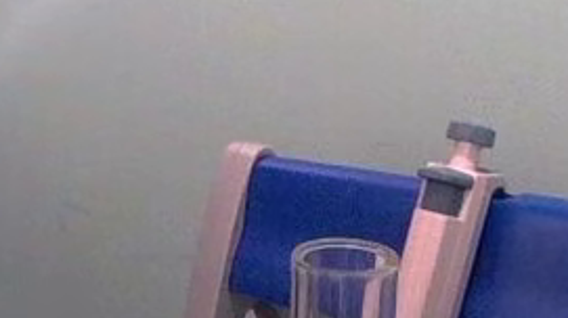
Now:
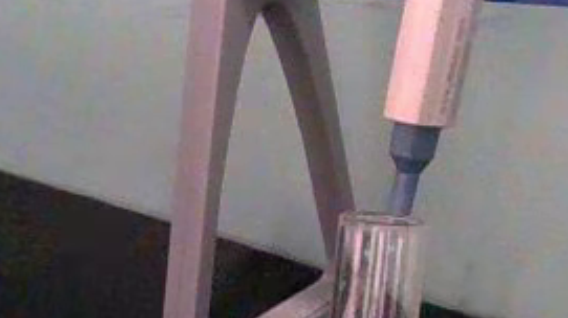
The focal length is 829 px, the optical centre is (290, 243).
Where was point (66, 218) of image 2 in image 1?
out of view
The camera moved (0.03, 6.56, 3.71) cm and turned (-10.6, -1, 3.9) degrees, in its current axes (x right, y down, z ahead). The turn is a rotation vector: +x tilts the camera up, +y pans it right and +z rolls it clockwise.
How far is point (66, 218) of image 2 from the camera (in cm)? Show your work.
In image 1: out of view, so can't triangulate
Estimated depth ≈ 66.1 cm
